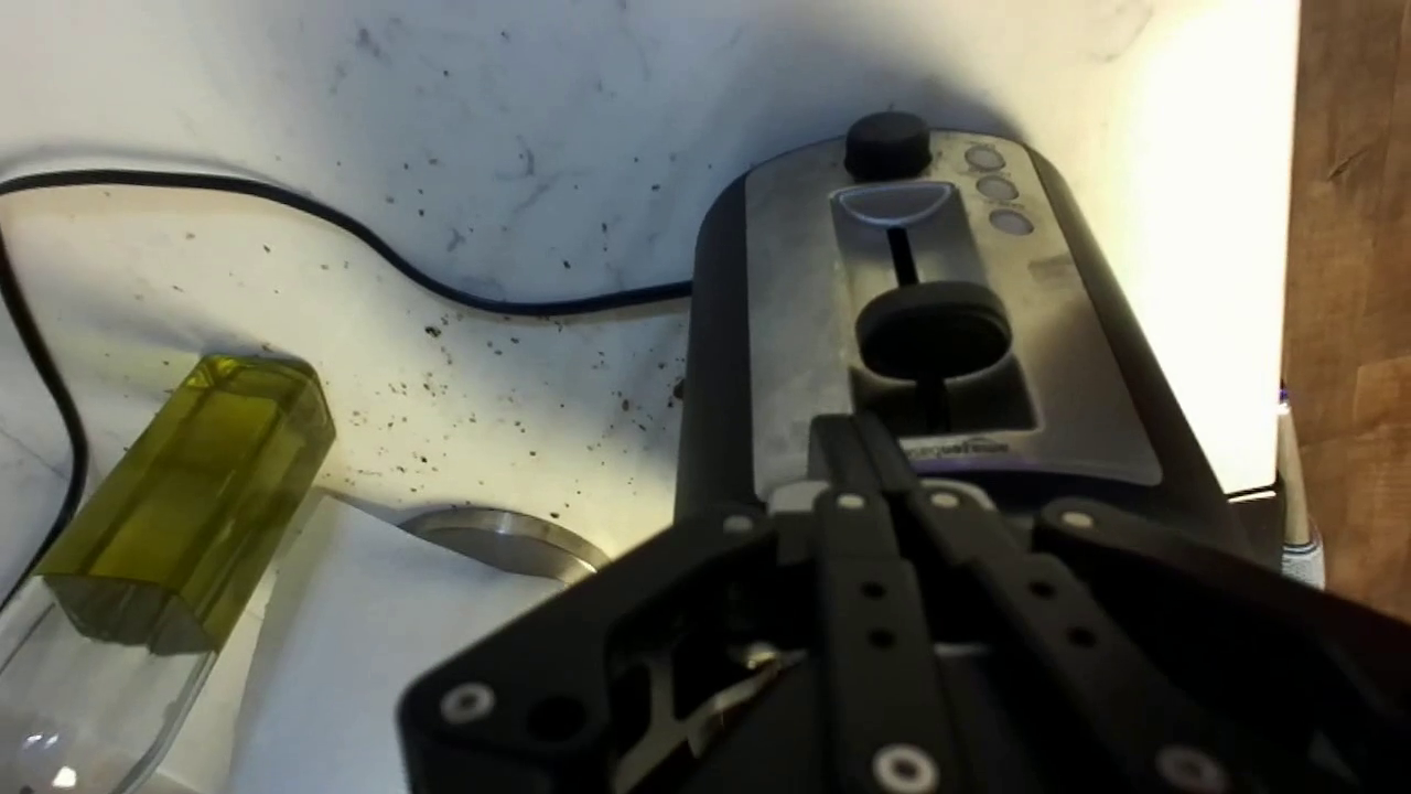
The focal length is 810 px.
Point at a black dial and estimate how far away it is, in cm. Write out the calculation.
Position in the image: (887, 146)
Endpoints: (846, 148), (928, 143)
Size in the image = √((928 - 846)² + (148 - 143)²) = 82 px
Actual size ≈ 2.7 cm
Depth = focal length × actual size / size in the image = 810 × 2.7 / 82 = 26.7 cm
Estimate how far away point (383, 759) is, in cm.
7.8
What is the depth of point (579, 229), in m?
0.35
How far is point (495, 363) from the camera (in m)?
0.40
